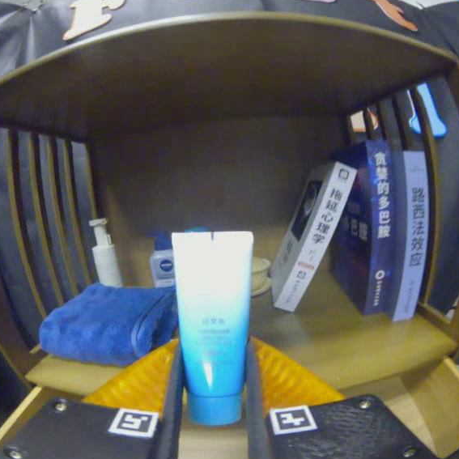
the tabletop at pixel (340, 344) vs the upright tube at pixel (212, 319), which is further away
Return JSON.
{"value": "tabletop"}
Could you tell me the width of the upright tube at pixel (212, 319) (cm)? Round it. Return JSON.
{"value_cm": 3}
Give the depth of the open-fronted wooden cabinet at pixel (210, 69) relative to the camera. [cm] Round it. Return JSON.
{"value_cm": 24}
